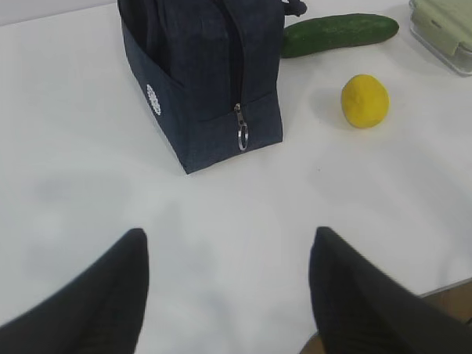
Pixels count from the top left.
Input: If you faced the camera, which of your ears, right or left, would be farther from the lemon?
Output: Right.
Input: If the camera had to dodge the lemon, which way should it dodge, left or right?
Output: Left.
